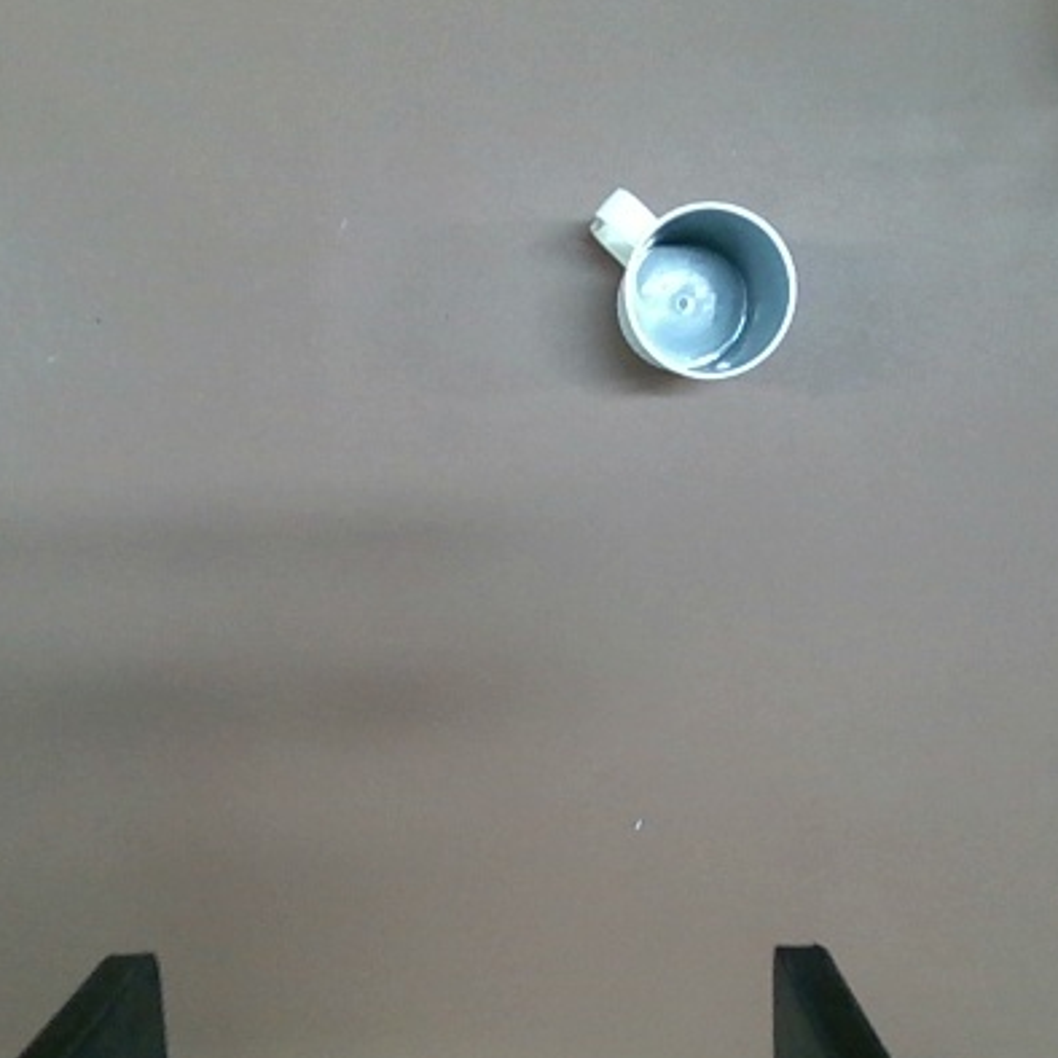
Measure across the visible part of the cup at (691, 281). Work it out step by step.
True span: about 9.7 cm
Endpoints: (679, 373), (702, 203)
Span in the image = sqrt((702 - 679)^2 + (373 - 203)^2) = 172 px
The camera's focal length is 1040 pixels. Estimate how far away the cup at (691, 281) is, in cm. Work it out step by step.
Depth = focal length * true span / span in the image = 1040 * 9.7 / 172 = 58.7 cm
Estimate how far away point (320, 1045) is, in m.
0.692
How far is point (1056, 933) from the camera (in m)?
0.671
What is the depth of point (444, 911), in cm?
67.2
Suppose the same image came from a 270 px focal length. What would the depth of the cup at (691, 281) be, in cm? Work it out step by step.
Depth = focal length * true span / span in the image = 270 * 9.7 / 172 = 15.2 cm
